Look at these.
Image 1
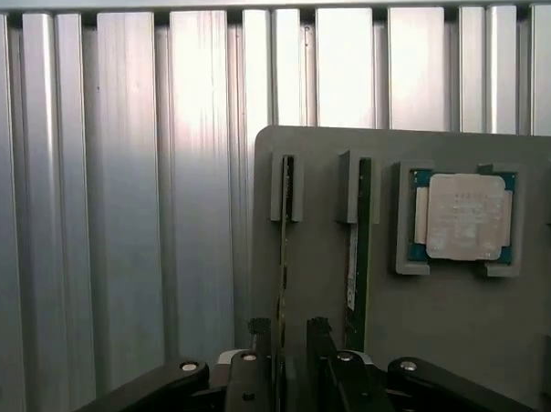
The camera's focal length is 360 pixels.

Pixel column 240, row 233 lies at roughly 0.199 m from the camera.
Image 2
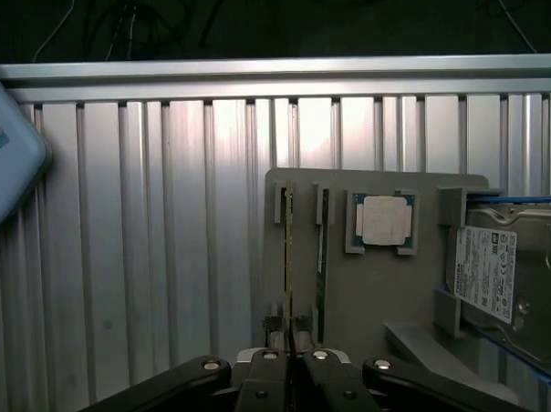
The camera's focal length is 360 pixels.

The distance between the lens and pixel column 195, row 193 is 0.335 m.
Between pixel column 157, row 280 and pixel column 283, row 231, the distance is 0.127 m.
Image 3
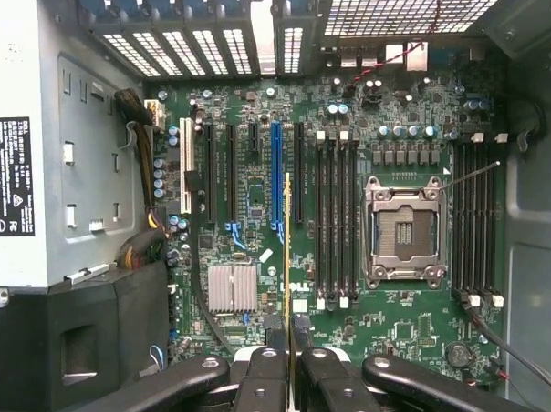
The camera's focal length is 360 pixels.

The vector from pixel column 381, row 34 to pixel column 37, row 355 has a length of 0.324 m.
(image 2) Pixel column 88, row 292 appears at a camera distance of 0.332 m.
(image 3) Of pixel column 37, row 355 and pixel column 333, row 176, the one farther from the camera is pixel column 333, row 176.
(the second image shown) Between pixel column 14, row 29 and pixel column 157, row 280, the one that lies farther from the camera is pixel column 14, row 29.
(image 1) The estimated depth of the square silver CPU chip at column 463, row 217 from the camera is 0.180 m.
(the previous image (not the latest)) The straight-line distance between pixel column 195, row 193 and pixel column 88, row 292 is 0.138 m.
